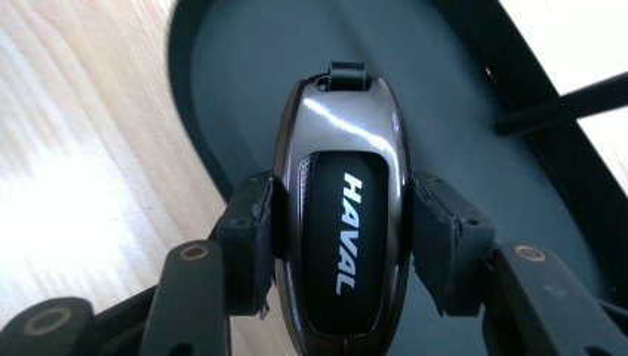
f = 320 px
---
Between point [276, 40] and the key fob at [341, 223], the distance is 125 millimeters.
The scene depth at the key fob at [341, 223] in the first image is 87 millimeters.
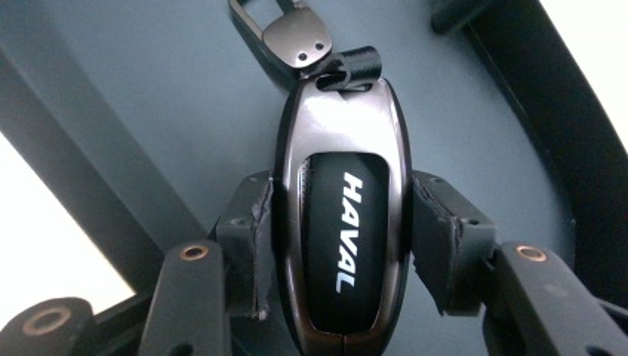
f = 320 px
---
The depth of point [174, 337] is 48 millimeters.
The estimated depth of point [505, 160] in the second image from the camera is 136 millimeters.
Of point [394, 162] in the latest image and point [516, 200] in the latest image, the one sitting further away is point [516, 200] in the latest image.
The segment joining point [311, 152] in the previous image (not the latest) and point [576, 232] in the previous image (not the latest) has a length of 169 millimeters.
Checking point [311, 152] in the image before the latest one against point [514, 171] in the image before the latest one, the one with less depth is point [311, 152] in the image before the latest one.
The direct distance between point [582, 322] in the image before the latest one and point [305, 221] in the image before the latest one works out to 59 millimeters.
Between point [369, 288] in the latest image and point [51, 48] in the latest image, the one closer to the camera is point [369, 288] in the latest image.
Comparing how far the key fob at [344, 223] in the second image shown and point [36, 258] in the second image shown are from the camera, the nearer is the key fob at [344, 223] in the second image shown.
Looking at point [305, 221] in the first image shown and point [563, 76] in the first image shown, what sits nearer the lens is point [305, 221] in the first image shown.
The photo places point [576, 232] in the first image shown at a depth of 172 millimeters.
